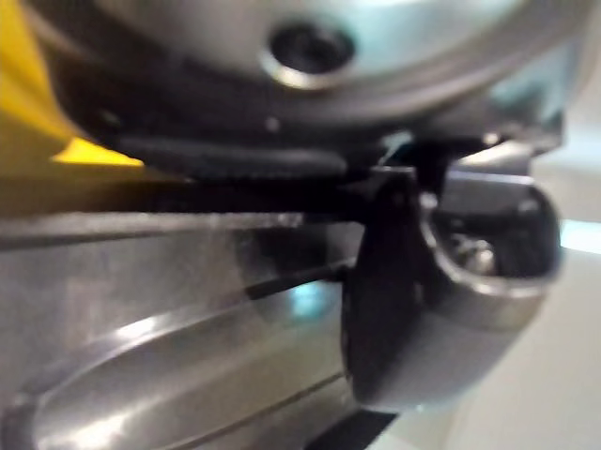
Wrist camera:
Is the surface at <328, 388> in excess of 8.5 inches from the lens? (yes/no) No
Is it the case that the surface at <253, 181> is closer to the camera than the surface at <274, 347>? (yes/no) Yes
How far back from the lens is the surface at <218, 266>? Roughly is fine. 3 inches
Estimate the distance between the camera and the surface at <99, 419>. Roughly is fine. 3 inches
